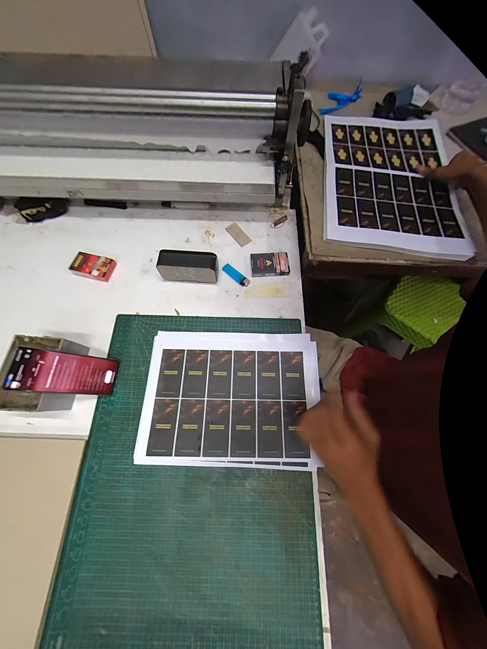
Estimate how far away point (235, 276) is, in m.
0.550
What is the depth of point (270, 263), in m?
0.548
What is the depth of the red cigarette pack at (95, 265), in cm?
54.6
